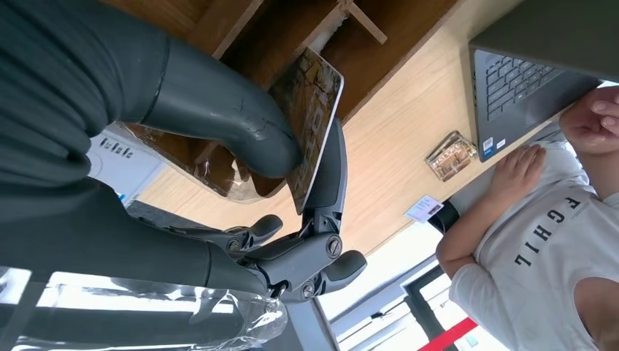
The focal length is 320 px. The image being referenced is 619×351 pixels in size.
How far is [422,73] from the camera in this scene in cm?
33.5

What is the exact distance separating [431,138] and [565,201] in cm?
55.6

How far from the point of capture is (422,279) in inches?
125.42

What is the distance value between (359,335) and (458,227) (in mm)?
2918

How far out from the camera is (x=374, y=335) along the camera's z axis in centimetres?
334.2

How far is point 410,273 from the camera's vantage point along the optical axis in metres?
3.093

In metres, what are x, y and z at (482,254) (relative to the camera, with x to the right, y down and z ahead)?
(0.452, 0.194, 0.808)

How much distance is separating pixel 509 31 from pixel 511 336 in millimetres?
681

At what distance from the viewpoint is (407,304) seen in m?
3.207

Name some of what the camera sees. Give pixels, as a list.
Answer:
- card (314, 116)

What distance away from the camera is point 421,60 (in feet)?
1.052

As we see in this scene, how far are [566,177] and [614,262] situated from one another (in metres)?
0.234

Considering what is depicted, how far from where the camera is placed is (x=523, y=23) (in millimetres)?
283

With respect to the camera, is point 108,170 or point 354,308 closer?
point 108,170

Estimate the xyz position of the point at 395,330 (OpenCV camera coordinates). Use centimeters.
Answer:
(91.2, 156.2, 325.0)

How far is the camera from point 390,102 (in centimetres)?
34.8

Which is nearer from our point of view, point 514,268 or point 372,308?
point 514,268
